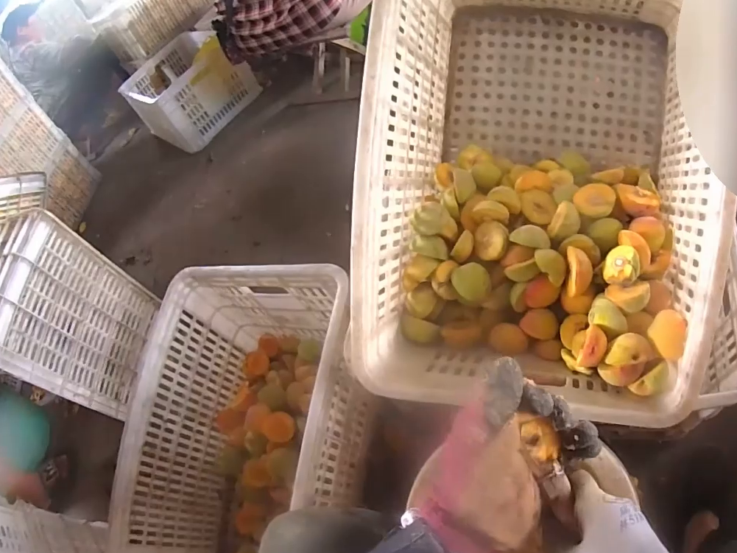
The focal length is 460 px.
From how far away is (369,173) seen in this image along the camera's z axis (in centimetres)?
43.8

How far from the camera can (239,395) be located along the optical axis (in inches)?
32.83

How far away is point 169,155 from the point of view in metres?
1.48

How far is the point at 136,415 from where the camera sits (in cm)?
62.8

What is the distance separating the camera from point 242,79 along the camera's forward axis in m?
1.40

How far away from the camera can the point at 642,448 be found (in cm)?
60.4

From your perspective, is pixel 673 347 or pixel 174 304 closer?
pixel 673 347

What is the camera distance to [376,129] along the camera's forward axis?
43.1 cm

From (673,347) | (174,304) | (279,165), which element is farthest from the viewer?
(279,165)

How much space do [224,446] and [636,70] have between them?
93.8 centimetres

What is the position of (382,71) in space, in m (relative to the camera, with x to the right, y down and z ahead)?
(0.003, -0.202, 0.418)

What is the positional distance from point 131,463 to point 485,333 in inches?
22.40

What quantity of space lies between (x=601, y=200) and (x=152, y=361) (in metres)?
0.69

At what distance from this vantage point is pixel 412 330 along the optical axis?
0.56 metres

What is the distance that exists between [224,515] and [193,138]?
43.52 inches

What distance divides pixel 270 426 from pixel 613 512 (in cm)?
60.4

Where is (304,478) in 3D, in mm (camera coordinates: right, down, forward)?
(-85, 229, 494)

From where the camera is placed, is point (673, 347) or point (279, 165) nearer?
point (673, 347)

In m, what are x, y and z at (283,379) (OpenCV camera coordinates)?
(-0.162, 0.184, 0.824)

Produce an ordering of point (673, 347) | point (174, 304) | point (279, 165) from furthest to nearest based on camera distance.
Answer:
point (279, 165) → point (174, 304) → point (673, 347)

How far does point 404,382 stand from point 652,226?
334mm

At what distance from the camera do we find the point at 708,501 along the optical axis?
1.561 feet
